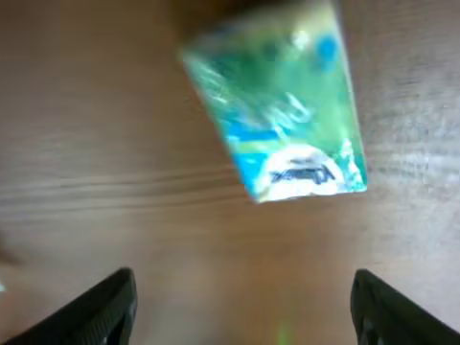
Distance from the end of the fingers to the teal packet near [266, 65], please.
Answer: Close to 6.9 centimeters.
